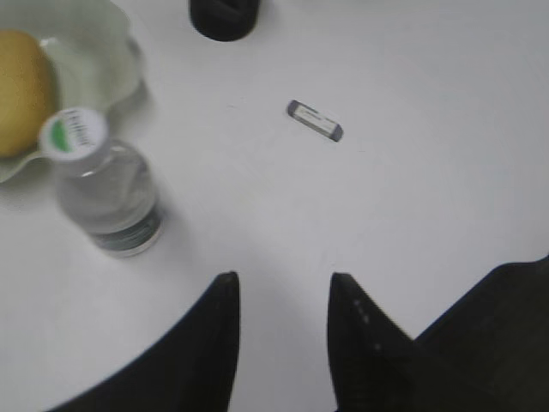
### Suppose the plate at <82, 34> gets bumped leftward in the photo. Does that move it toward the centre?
no

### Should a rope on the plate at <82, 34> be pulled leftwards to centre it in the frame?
no

